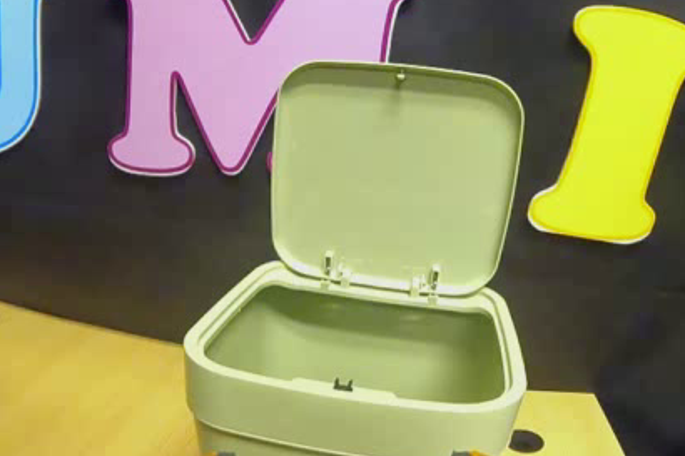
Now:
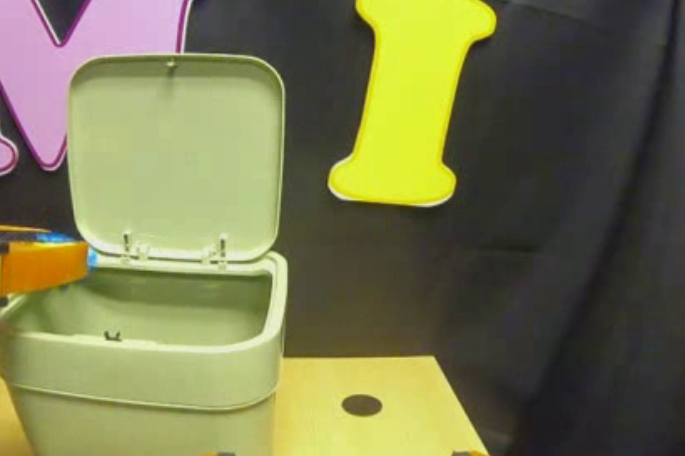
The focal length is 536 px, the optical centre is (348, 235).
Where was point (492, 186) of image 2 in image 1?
[684, 226]
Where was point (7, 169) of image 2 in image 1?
[182, 169]
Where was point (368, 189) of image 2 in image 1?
[567, 222]
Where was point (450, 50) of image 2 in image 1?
[665, 81]
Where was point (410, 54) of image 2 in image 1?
[624, 82]
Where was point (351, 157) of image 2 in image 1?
[555, 187]
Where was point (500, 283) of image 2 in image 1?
[680, 325]
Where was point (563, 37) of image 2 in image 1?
out of view
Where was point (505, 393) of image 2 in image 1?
[660, 436]
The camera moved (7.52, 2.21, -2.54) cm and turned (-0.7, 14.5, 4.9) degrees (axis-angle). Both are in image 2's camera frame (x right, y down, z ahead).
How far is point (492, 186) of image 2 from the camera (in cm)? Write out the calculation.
Match in image 1: (684, 226)
Lens distortion: too large to triangulate
Estimated depth ≈ 67.0 cm
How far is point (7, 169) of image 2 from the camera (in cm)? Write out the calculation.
Match in image 1: (182, 169)
Lens distortion: too large to triangulate
Estimated depth ≈ 57.5 cm
